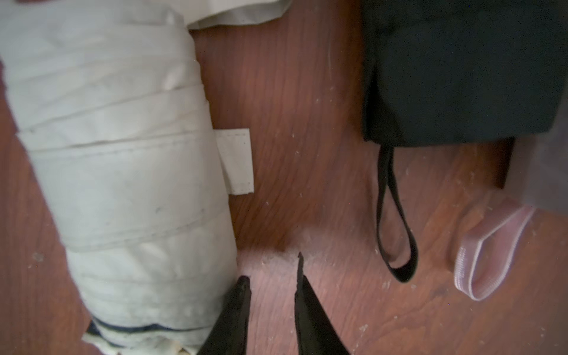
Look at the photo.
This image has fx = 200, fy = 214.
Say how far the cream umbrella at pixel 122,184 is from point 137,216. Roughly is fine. 1 centimetre
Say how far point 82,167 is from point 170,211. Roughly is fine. 3 centimetres
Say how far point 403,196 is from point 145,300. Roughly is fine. 13 centimetres
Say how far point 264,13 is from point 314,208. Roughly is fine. 9 centimetres
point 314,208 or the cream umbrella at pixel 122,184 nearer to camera the cream umbrella at pixel 122,184
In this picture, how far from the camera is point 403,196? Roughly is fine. 11 centimetres
